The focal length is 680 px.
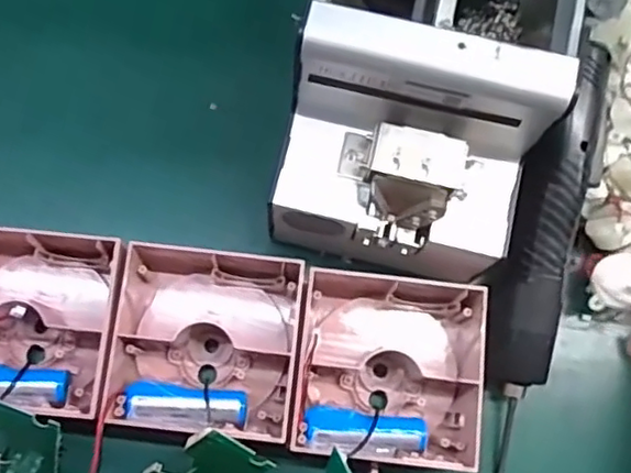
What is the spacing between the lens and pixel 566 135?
38.9 cm

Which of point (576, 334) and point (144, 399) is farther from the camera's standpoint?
point (576, 334)

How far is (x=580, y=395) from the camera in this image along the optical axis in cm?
41.9

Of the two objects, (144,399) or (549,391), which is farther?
(549,391)

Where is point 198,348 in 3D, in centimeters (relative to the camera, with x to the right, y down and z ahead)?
(-7.0, 6.7, 40.1)

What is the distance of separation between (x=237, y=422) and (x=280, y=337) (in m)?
0.059

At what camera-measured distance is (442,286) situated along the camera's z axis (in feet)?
1.271

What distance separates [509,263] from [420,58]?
5.75 inches

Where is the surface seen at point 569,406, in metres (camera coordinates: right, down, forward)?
(0.155, 0.104, 0.417)

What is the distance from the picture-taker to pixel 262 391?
15.60 inches

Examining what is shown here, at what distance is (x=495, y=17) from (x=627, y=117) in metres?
0.105

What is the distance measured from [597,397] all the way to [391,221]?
0.181 m

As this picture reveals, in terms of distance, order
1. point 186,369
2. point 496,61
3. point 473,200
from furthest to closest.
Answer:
point 186,369 > point 473,200 > point 496,61

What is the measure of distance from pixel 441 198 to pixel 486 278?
0.085 meters

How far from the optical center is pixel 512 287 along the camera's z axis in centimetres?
39.8

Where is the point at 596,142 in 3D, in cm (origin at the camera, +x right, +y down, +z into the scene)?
(16.0, -5.3, 39.6)

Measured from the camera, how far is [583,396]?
0.419 m

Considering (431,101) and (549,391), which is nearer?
(431,101)

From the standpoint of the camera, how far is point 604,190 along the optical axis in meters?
0.415

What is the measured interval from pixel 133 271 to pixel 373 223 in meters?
0.140

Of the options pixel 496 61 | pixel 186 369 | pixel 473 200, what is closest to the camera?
pixel 496 61

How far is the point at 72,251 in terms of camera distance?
1.325 feet

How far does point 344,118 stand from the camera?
368 millimetres
